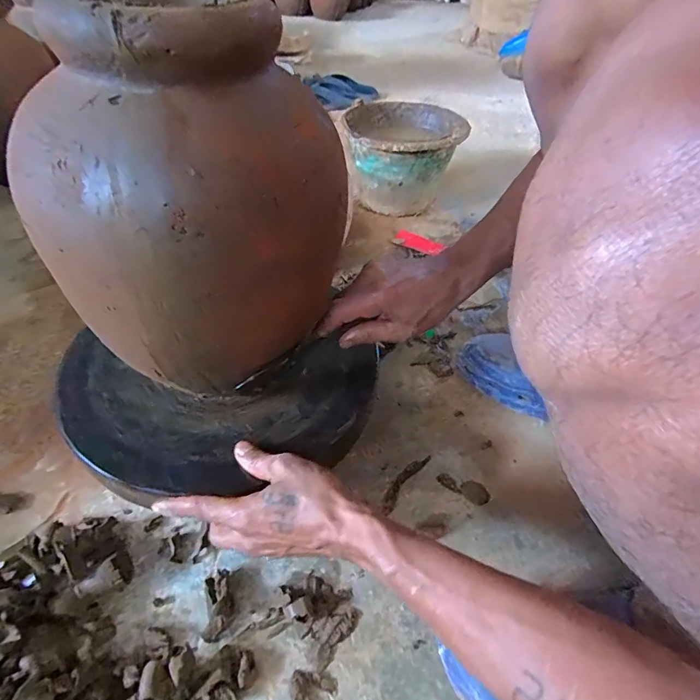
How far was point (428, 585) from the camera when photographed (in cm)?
28.5

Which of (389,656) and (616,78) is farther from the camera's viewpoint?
(389,656)

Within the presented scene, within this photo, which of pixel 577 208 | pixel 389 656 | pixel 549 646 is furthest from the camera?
pixel 389 656

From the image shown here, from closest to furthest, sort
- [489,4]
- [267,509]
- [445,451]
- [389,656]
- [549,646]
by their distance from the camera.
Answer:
[549,646] → [267,509] → [389,656] → [445,451] → [489,4]

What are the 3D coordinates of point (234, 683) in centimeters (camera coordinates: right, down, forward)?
(-9.3, 26.9, 35.0)

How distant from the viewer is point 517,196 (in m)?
0.427

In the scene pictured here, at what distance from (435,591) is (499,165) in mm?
1038

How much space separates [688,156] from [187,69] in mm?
253

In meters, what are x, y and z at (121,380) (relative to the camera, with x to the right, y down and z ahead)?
(-0.239, 0.032, 0.454)

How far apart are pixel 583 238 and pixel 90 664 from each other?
47.6 cm

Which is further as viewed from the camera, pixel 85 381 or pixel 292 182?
pixel 85 381

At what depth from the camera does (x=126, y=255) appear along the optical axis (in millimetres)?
268

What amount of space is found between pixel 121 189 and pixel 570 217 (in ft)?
0.786

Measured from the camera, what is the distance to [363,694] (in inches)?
14.02

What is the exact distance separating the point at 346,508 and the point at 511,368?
0.314 m

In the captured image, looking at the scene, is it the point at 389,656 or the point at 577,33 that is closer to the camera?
the point at 577,33

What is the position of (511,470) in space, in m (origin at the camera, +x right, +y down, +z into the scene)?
(0.189, 0.140, 0.506)

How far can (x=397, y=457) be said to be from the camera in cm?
51.0

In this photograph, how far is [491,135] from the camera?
1.216 metres

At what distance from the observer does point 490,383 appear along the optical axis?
1.847 ft

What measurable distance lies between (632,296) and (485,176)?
1.051 meters

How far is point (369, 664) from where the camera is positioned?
37.1 cm

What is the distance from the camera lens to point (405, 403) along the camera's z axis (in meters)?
0.567
